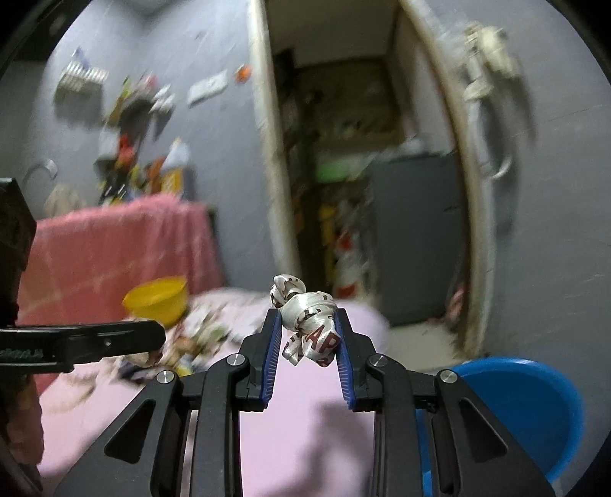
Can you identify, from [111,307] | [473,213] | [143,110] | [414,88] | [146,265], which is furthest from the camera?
[414,88]

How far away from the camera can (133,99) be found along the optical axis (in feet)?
2.14

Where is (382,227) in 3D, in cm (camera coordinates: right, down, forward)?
(36.3, -12.5, 103.4)

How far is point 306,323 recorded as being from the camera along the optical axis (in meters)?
0.11

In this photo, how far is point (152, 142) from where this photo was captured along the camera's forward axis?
79.5cm

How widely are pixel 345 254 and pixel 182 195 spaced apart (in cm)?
120.3

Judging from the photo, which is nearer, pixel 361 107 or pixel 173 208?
pixel 173 208

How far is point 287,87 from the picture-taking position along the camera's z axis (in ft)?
4.59

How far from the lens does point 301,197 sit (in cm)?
152.2

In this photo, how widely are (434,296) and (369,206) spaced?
0.57 metres

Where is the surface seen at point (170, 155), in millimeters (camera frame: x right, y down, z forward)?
(-444, -336, 649)

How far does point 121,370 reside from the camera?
18.7 centimetres

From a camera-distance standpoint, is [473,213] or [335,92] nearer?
[473,213]

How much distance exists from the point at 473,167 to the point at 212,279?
947 mm

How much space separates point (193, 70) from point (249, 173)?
59.1cm

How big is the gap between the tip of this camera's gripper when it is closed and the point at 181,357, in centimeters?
21.1

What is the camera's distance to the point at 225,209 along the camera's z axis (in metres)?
0.78

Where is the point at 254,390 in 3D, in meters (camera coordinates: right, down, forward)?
(-0.015, 0.043, 0.064)

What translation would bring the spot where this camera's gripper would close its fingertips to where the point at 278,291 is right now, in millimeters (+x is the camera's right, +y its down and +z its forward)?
(-15, -15, 3)

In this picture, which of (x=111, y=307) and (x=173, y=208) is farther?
(x=173, y=208)

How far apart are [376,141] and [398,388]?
206.9 centimetres

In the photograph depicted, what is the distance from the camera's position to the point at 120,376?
7.77 inches

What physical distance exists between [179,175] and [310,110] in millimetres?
1608

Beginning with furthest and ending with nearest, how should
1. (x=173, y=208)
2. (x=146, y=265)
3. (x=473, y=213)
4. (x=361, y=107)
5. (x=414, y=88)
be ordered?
(x=361, y=107) > (x=414, y=88) > (x=473, y=213) > (x=173, y=208) > (x=146, y=265)

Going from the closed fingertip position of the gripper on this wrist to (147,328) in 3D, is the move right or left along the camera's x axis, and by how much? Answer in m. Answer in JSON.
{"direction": "left", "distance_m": 0.089}

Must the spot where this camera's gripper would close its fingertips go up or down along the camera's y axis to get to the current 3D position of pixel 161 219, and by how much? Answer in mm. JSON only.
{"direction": "up", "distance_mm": 125}

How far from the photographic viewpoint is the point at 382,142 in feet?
5.76
